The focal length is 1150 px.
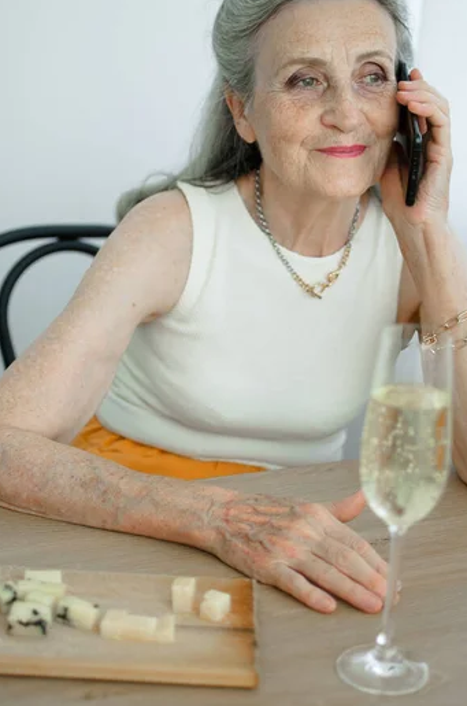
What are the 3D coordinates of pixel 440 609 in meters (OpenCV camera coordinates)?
(0.20, 0.25, 1.13)

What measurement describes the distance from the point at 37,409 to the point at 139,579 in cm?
46

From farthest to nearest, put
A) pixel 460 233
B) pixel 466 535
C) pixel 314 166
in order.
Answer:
pixel 460 233
pixel 314 166
pixel 466 535

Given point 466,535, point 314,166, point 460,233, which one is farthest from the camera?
point 460,233

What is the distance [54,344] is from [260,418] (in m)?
0.43

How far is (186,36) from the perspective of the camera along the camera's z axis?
2.82 m

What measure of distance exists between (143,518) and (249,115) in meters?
0.84

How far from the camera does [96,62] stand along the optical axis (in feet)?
9.08

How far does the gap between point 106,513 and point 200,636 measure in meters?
0.30

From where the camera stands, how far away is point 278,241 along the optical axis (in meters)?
1.91

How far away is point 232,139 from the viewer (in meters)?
2.00

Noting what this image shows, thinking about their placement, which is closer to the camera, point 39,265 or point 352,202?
point 352,202

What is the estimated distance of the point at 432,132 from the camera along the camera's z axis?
1.81m

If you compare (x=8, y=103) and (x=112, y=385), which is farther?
(x=8, y=103)

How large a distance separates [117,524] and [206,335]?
626mm

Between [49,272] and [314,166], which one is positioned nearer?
[314,166]

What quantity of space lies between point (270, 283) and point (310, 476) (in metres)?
0.49

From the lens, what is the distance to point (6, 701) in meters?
0.92

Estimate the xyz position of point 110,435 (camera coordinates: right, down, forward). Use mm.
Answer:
(-213, 142, 1996)

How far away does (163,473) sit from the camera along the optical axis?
188cm

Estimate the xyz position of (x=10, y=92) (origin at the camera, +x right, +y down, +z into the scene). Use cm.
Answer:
(-53, -62, 274)

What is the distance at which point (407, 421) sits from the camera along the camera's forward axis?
91 centimetres

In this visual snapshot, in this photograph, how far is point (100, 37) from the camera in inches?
109
